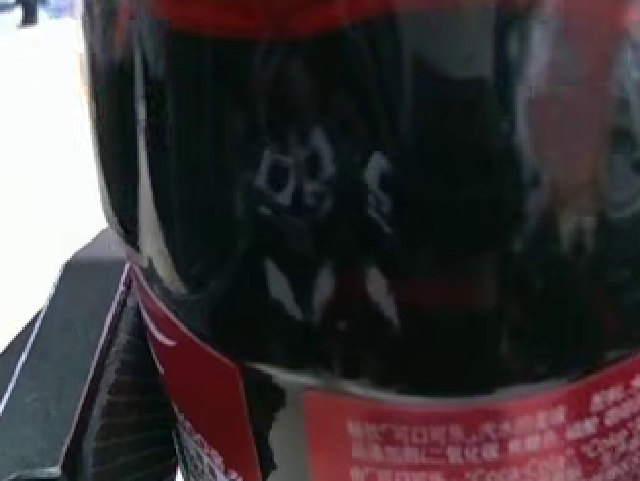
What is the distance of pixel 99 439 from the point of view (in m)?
0.061

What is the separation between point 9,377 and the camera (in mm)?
63

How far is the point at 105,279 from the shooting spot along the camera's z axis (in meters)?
0.071

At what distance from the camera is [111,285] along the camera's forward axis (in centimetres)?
7.1

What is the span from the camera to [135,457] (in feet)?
0.220

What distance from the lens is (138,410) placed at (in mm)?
68

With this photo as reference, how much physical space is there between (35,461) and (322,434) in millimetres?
20

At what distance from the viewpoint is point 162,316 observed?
0.061 metres

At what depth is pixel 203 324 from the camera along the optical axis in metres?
0.057

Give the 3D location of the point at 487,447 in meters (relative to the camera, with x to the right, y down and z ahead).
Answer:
(0.011, 0.014, 0.055)

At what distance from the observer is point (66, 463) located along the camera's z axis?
57 millimetres

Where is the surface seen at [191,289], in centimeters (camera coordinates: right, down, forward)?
(-0.9, 0.3, 5.7)

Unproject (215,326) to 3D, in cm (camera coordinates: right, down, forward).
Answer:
(-0.7, 0.6, 5.7)
